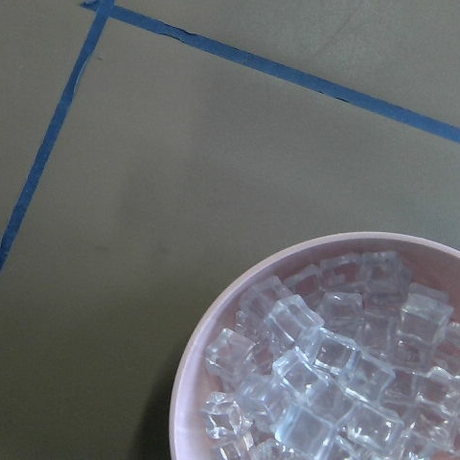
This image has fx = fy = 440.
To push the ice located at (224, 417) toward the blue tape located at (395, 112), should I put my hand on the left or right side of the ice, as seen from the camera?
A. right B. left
B.
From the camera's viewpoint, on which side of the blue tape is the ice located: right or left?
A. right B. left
B.
